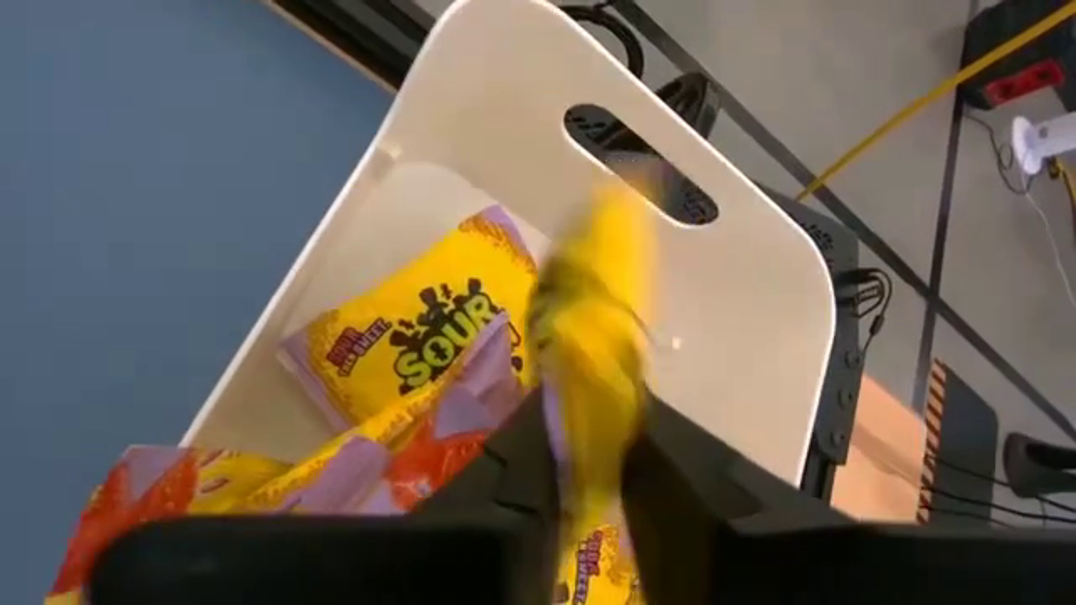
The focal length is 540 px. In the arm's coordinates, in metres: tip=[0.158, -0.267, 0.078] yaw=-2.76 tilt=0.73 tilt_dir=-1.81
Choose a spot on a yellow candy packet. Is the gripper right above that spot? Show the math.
Yellow candy packet: at (592, 328)
Going straight down, the gripper lands at: (453, 407)
Error right in the image: about -0.017 m, after correcting for the viewing angle (in raw pixels, the point is right of the landing spot)
Error up in the image: about 0.009 m
Image right, in the arm's axes = (cos(yaw), sin(yaw)) = (cos(-2.76), sin(-2.76)) = (-0.928, -0.372)
Image up, in the arm's axes = (-sin(yaw), cos(yaw)) = (0.372, -0.928)
Move = error right * image right + error up * image up = -0.017 * (-0.928, -0.372) + 0.009 * (0.372, -0.928) = (0.019, -0.002) m
New position = tip + move = (0.158, -0.267) + (0.019, -0.002) = (0.177, -0.269) m
Distance to move = sqrt(0.019^2 + (-0.002)^2) = 0.019 m
Lined up (within 0.02 m)? 0.019 < 0.02, so yes
